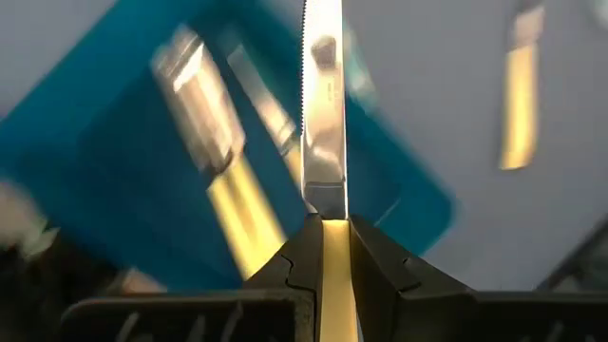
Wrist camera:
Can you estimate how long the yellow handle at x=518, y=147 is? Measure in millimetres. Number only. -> 114
